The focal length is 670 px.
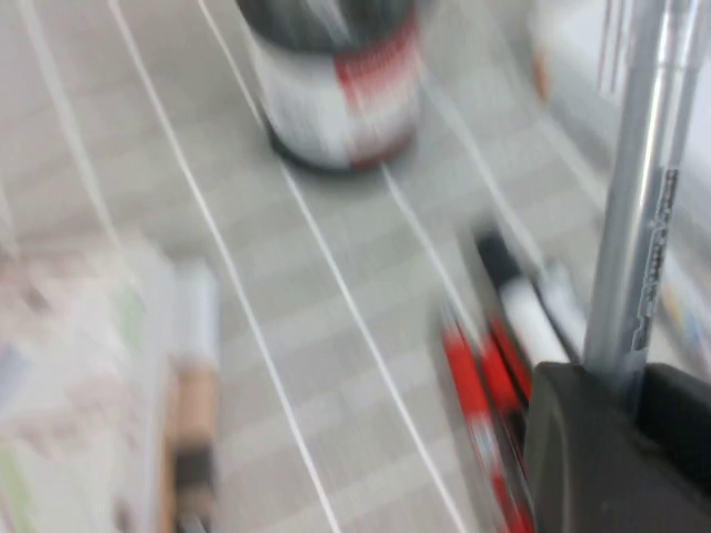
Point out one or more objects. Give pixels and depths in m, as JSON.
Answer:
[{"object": "pen", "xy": [638, 199], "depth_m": 0.092}]

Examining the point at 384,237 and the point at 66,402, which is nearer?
the point at 66,402

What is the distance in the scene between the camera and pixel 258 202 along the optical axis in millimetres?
370

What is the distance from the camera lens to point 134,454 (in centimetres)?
27.7

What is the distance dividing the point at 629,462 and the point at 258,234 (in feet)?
0.973

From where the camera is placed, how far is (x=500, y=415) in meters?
0.307

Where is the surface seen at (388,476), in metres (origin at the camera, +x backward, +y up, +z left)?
(-0.300, -0.090, -0.018)

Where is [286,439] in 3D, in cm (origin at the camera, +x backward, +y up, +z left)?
(-30.9, -7.5, 2.9)

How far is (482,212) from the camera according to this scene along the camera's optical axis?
364mm

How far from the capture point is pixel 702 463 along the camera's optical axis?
0.288 ft

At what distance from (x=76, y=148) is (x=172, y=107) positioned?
0.060 metres

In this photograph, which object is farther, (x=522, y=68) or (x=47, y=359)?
(x=522, y=68)

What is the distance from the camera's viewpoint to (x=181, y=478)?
29.4 cm

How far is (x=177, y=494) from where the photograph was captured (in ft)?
0.956

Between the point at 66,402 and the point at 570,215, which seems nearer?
the point at 66,402

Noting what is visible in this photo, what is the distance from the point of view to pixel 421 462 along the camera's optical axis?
303 mm

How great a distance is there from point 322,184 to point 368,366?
110 millimetres

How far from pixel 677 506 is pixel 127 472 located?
24.6 cm
